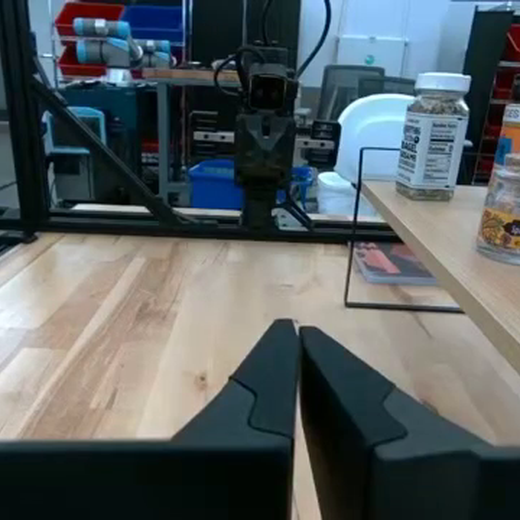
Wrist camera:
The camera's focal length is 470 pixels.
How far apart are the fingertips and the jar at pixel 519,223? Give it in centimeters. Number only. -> 22
